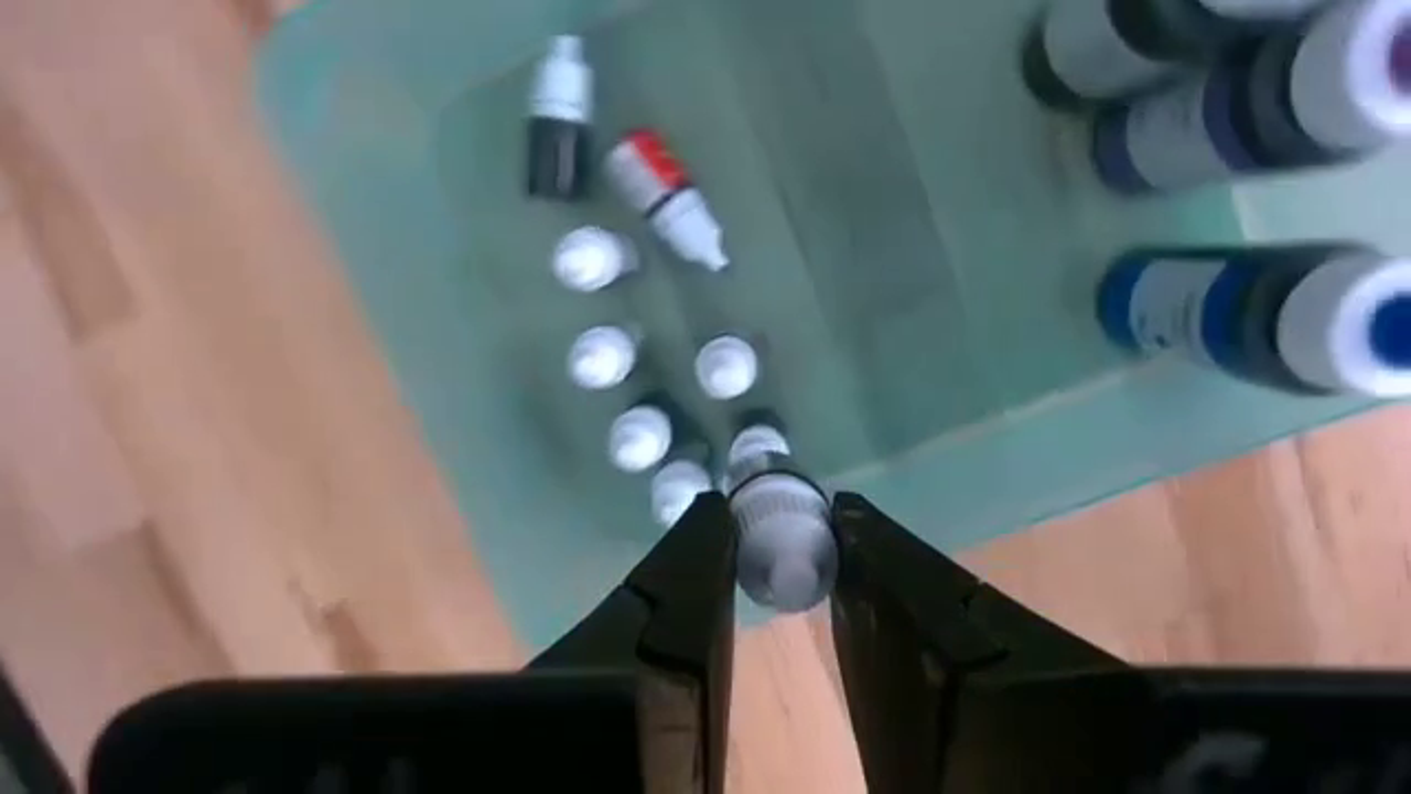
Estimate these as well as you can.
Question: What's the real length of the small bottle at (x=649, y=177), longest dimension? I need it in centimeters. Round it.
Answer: It measures roughly 5 centimeters.

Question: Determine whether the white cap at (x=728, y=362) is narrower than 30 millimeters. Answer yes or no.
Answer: yes

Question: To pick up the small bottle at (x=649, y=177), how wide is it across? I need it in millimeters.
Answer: 17 millimeters or so.

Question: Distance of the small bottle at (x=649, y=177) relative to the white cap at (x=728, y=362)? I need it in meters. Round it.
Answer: I get 0.06 meters.

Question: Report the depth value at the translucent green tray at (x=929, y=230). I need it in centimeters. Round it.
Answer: I'd say 23 centimeters.

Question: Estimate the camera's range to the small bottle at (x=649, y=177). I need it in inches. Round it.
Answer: Estimated at 8 inches.

